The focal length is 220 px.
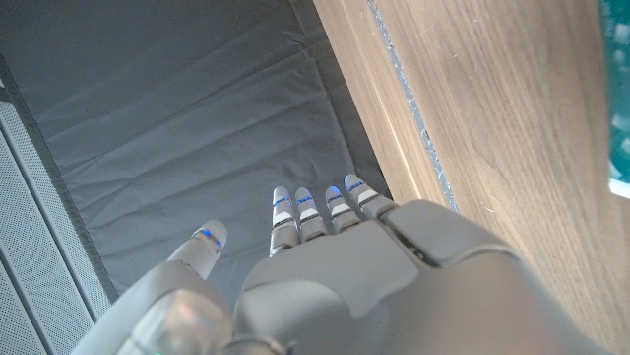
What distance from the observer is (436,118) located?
256 mm

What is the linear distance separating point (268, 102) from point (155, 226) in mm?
442

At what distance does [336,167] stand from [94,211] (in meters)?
0.671

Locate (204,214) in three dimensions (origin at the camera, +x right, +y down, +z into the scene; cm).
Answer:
(-28.9, 8.0, 60.3)

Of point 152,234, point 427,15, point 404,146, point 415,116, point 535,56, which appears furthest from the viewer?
point 152,234

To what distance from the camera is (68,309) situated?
2.409 ft

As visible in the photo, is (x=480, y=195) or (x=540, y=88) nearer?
(x=540, y=88)

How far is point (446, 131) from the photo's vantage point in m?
0.248

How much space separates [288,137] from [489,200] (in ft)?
1.446

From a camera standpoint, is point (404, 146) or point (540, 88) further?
point (404, 146)

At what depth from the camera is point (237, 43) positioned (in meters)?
0.552

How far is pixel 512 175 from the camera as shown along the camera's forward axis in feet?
0.608

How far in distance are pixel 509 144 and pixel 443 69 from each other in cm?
8.6

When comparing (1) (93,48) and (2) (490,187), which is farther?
(1) (93,48)

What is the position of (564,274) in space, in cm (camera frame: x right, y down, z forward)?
(20.3, 6.7, 17.6)

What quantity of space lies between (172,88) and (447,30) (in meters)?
0.612

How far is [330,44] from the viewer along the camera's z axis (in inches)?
21.72

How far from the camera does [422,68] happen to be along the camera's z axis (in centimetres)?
24.2

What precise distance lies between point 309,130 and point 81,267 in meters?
0.772

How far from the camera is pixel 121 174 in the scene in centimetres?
59.5

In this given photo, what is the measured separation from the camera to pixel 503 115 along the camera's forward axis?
17.0 cm

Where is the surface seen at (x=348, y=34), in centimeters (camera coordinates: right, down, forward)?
(7.2, -25.2, 40.7)

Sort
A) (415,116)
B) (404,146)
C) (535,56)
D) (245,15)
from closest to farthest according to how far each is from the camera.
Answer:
(535,56), (415,116), (404,146), (245,15)
